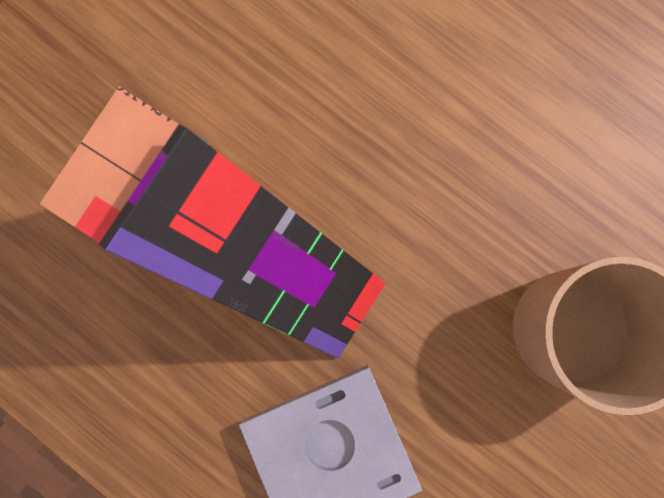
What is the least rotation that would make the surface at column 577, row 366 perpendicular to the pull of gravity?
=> around 0 degrees
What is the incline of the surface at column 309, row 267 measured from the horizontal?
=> around 57 degrees
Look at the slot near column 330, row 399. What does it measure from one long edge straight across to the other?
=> around 0.007 m
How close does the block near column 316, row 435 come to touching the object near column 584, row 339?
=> around 0.103 m
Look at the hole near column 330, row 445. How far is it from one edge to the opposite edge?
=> around 0.034 m
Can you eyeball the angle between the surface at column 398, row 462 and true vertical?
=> around 90 degrees
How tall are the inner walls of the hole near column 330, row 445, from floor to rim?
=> around 0.009 m
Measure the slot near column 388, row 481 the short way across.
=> around 0.006 m
